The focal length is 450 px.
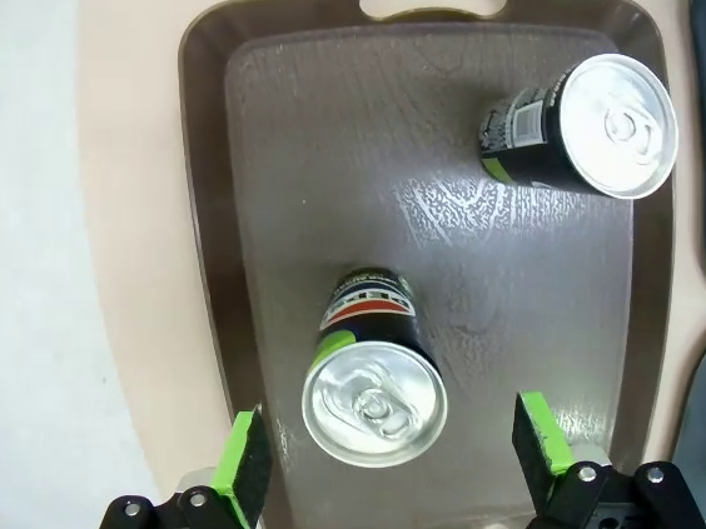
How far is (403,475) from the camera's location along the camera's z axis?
11.78 inches

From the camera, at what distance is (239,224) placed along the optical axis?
264 mm

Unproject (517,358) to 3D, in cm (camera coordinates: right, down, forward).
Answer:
(10.7, 6.1, 27.8)

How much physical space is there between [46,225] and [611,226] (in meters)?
0.383

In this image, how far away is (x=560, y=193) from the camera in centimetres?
25.5

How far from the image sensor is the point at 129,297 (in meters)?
0.278

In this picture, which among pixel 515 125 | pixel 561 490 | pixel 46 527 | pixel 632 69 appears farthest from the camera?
pixel 46 527

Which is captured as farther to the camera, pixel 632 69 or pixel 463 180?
pixel 463 180

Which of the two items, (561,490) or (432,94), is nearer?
(561,490)

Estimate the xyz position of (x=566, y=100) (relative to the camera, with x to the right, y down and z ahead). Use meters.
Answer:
(0.070, -0.055, 0.133)

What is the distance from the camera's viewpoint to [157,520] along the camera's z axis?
0.296 ft

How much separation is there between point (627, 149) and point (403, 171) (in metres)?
0.138

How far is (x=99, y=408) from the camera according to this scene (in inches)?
11.75

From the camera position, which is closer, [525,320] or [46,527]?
[525,320]

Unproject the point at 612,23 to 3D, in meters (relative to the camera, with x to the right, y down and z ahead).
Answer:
(0.161, -0.153, 0.223)

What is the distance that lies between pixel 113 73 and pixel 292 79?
0.399 ft

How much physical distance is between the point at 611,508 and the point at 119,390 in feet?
1.036

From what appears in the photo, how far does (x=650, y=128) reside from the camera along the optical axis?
0.133m

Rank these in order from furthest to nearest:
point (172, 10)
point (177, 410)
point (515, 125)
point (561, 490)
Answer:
point (177, 410), point (172, 10), point (515, 125), point (561, 490)

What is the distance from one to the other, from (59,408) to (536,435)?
1.161 ft

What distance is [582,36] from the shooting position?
234mm

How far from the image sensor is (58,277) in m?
0.277

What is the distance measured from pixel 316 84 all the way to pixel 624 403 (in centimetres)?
30.4
